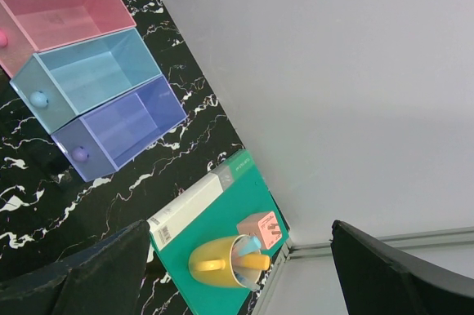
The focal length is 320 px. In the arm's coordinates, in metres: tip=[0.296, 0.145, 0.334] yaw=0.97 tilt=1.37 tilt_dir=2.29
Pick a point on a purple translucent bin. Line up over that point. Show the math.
Purple translucent bin: pixel (124, 125)
Spot straight below the gripper: (8, 275)
Offset right in the image ≈ 0.099 m
Offset up in the image ≈ 0.232 m
Image right, in the arm's axes = (cos(yaw), sin(yaw)) = (cos(0.97), sin(0.97)) = (0.565, 0.825)
Image up, in the arm's axes = (-sin(yaw), cos(yaw)) = (-0.825, 0.565)
Move = offset right × image right + offset up × image up = 0.099 × (0.565, 0.825) + 0.232 × (-0.825, 0.565) = (-0.135, 0.213) m
Goal = tip + move = (0.296, 0.145) + (-0.135, 0.213) = (0.161, 0.358) m
Length of the move = √((-0.135)² + 0.213²) = 0.252 m
Lined up to begin with (within 0.02 m)? 0.252 ≥ 0.02, so no
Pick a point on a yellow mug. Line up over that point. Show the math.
Yellow mug: pixel (214, 263)
Spot straight below the gripper: (8, 275)
Offset right in the image ≈ 0.220 m
Offset up in the image ≈ 0.028 m
Image right, in the arm's axes = (cos(yaw), sin(yaw)) = (cos(0.97), sin(0.97)) = (0.565, 0.825)
Image up, in the arm's axes = (-sin(yaw), cos(yaw)) = (-0.825, 0.565)
Move = offset right × image right + offset up × image up = 0.220 × (0.565, 0.825) + 0.028 × (-0.825, 0.565) = (0.101, 0.197) m
Goal = tip + move = (0.296, 0.145) + (0.101, 0.197) = (0.397, 0.342) m
Length of the move = √(0.101² + 0.197²) = 0.221 m
Lined up to begin with (within 0.02 m)? 0.221 ≥ 0.02, so no
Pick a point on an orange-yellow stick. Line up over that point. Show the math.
Orange-yellow stick: pixel (257, 262)
Spot straight below the gripper: (8, 275)
Offset right in the image ≈ 0.301 m
Offset up in the image ≈ 0.038 m
Image right, in the arm's axes = (cos(yaw), sin(yaw)) = (cos(0.97), sin(0.97)) = (0.565, 0.825)
Image up, in the arm's axes = (-sin(yaw), cos(yaw)) = (-0.825, 0.565)
Move = offset right × image right + offset up × image up = 0.301 × (0.565, 0.825) + 0.038 × (-0.825, 0.565) = (0.139, 0.270) m
Goal = tip + move = (0.296, 0.145) + (0.139, 0.270) = (0.435, 0.415) m
Length of the move = √(0.139² + 0.270²) = 0.304 m
Lined up to begin with (within 0.02 m)? 0.304 ≥ 0.02, so no
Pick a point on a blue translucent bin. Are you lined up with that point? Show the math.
Blue translucent bin: pixel (96, 72)
Spot straight below the gripper: (8, 275)
Offset right in the image ≈ 0.040 m
Offset up in the image ≈ 0.293 m
Image right, in the arm's axes = (cos(yaw), sin(yaw)) = (cos(0.97), sin(0.97)) = (0.565, 0.825)
Image up, in the arm's axes = (-sin(yaw), cos(yaw)) = (-0.825, 0.565)
Move = offset right × image right + offset up × image up = 0.040 × (0.565, 0.825) + 0.293 × (-0.825, 0.565) = (-0.219, 0.199) m
Goal = tip + move = (0.296, 0.145) + (-0.219, 0.199) = (0.077, 0.344) m
Length of the move = √((-0.219)² + 0.199²) = 0.296 m
Lined up (within 0.02 m)? 0.296 ≥ 0.02, so no
